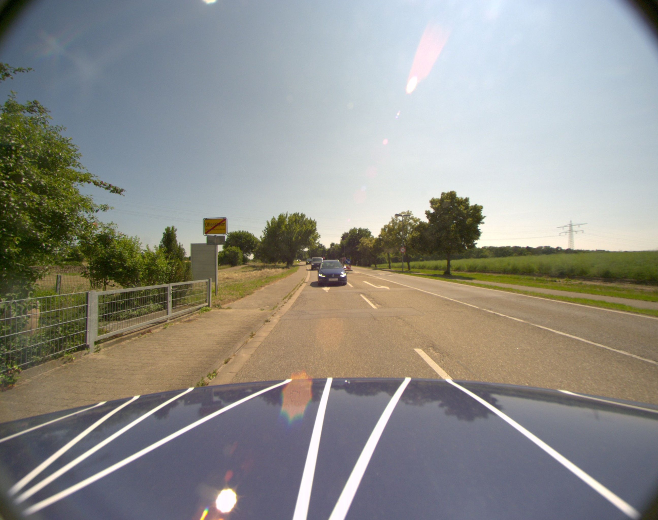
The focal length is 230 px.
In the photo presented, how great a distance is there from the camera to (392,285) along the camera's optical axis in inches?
559

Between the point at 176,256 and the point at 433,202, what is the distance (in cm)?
2498

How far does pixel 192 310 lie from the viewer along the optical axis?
6587 mm

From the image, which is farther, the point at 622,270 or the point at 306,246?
the point at 306,246

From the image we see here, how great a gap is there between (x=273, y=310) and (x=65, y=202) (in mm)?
5381

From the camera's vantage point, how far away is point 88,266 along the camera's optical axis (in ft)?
18.1

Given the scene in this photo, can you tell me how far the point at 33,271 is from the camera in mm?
3113

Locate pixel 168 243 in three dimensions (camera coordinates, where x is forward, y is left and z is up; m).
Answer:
(7.10, 4.96, 0.59)

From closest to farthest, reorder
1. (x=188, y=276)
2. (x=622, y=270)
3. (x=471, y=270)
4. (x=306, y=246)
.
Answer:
(x=188, y=276)
(x=622, y=270)
(x=471, y=270)
(x=306, y=246)

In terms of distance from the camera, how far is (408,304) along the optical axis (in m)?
8.33

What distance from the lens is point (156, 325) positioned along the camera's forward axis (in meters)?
5.25

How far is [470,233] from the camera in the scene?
74.6 ft

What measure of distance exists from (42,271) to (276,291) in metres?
9.08

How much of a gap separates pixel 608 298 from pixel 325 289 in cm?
1327

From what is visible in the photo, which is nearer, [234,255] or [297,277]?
[297,277]

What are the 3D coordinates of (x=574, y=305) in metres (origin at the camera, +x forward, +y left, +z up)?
(7.21, -7.62, -1.32)

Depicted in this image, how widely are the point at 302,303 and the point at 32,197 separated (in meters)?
7.11

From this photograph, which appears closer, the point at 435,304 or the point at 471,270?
the point at 435,304

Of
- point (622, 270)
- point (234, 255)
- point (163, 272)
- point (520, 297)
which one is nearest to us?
point (163, 272)

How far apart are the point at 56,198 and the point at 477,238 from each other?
2630 centimetres

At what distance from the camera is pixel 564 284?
15.6m

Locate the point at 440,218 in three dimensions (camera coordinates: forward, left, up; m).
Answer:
(24.17, -11.47, 4.62)

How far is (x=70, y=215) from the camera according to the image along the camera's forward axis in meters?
3.24
